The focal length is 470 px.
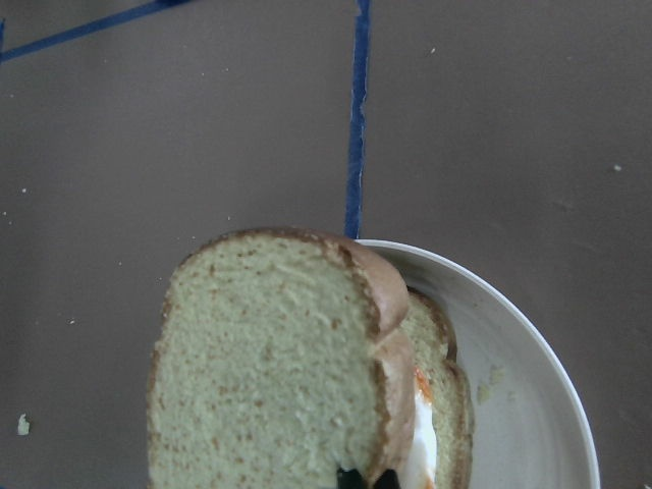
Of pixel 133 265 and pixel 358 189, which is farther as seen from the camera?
pixel 133 265

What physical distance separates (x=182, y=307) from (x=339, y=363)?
59mm

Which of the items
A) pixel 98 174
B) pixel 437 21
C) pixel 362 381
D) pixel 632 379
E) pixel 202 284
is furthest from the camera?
pixel 98 174

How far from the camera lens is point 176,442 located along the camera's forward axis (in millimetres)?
153

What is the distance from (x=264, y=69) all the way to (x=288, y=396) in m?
0.217

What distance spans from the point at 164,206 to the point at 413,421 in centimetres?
23.4

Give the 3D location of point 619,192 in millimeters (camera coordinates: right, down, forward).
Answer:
(124, -22, 199)

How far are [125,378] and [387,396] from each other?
0.813 feet

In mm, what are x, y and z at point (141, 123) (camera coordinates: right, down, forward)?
(-131, -84, 331)

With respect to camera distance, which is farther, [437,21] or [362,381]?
[437,21]

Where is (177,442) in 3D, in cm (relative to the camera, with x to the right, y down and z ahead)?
(-4.9, 6.5, 15.3)

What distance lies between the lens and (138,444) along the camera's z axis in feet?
0.995

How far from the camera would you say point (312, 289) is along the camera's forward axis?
0.437ft

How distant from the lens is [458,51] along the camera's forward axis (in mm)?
236

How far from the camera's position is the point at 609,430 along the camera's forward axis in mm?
192

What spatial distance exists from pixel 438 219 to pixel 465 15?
0.104 meters

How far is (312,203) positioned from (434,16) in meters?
0.116

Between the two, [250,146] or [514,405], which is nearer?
[514,405]

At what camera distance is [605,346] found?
196mm

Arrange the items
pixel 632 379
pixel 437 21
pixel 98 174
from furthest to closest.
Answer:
pixel 98 174, pixel 437 21, pixel 632 379

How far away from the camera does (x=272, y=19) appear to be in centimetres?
28.9

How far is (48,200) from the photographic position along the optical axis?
1.207 ft

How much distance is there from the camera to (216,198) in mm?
295
